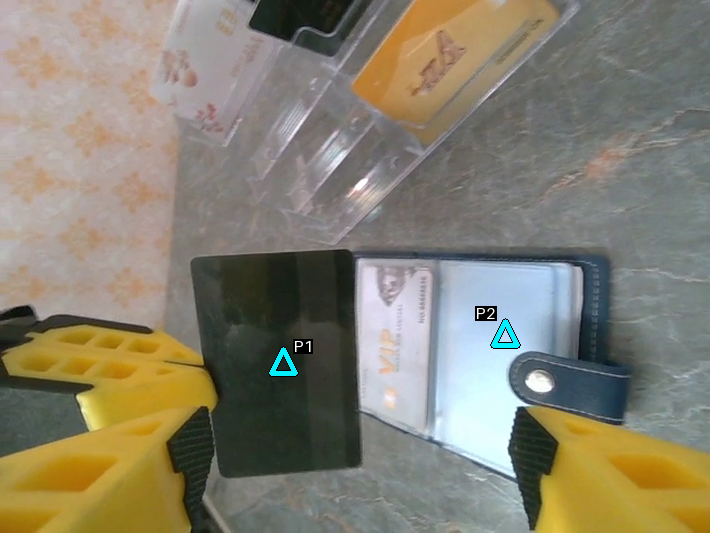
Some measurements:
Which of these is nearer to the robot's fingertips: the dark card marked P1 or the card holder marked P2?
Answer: The dark card
